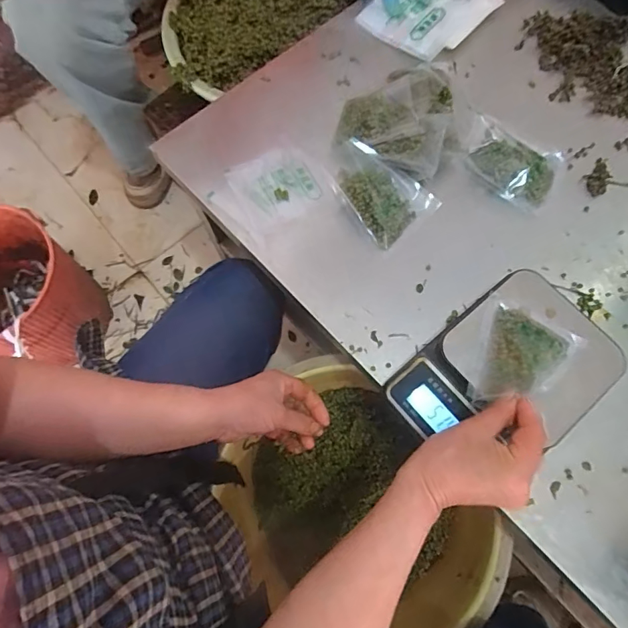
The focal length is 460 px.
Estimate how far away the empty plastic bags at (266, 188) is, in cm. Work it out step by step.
Edge pixels: (223, 211), (312, 163)
Real size ≈ 13.0 cm
Apparent size = √((312 - 223)² + (211 - 163)²) = 101 px
Depth = focal length × real size / apparent size = 460 × 13.0 / 101 = 59.2 cm
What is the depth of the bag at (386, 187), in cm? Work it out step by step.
Edge pixels: (343, 143), (410, 225)
Real size ≈ 13.1 cm
Apparent size = √((410 - 343)² + (225 - 143)²) = 106 px
Depth = focal length × real size / apparent size = 460 × 13.1 / 106 = 56.8 cm
